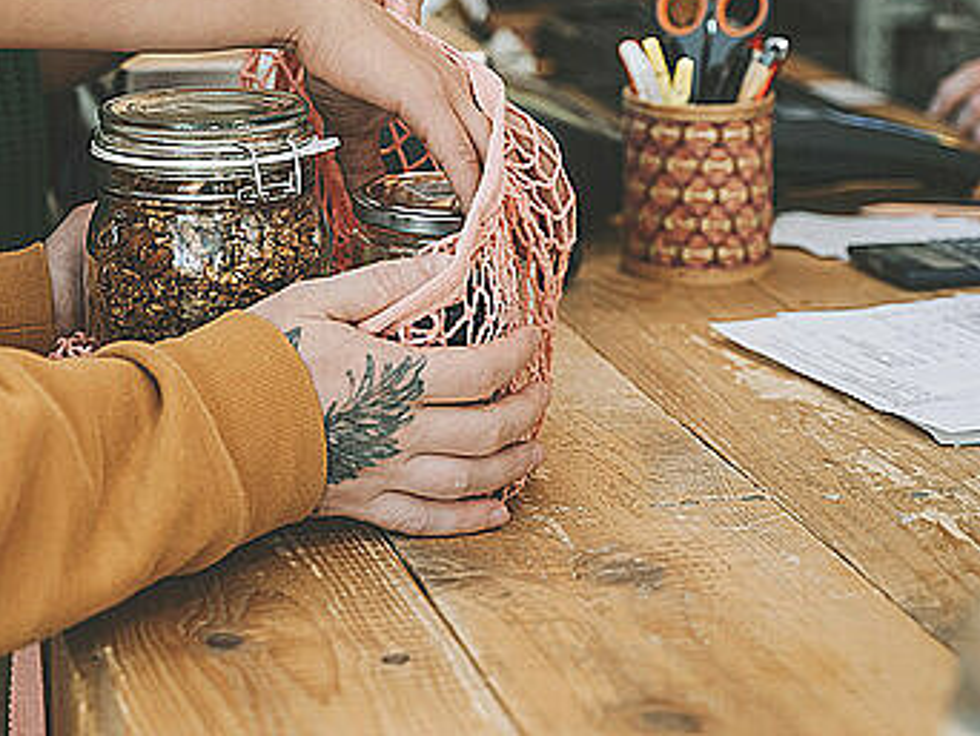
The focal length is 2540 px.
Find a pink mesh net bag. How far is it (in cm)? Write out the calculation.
Position in the image: (488, 239)
Opposite edges: (273, 50), (554, 325)
Size in pixels = √((554 − 273)² + (325 − 50)²) = 393 px
Actual size ≈ 19.0 cm
Depth = focal length × actual size ÷ size in pixels = 2540 × 19.0 ÷ 393 = 122.8 cm
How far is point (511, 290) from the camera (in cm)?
122.0
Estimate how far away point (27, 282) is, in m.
1.362
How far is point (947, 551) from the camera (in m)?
1.188
